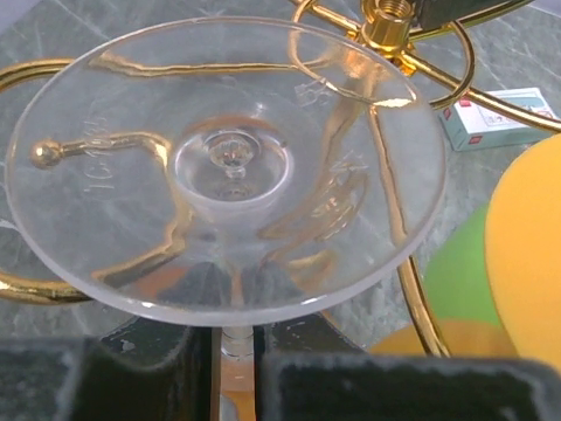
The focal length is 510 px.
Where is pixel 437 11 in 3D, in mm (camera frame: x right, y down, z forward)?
(43, -55, 138)

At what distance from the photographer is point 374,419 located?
0.032 m

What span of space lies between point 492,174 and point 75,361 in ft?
1.841

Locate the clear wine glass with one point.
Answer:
(227, 165)

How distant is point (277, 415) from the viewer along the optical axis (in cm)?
3.2

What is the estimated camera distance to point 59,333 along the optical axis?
405 millimetres

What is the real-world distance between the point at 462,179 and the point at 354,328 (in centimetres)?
20.6

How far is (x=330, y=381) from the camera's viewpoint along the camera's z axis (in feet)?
0.109

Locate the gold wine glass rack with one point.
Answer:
(386, 30)

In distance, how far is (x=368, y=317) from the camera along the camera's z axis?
443 millimetres

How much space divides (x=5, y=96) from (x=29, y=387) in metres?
0.570

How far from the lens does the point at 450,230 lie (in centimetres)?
49.8

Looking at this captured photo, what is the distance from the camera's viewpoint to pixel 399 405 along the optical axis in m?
0.032

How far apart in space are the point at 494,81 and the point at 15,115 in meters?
0.548

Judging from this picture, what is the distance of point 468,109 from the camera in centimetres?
54.1

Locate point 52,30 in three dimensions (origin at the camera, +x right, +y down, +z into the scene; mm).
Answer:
(-266, -209, 571)
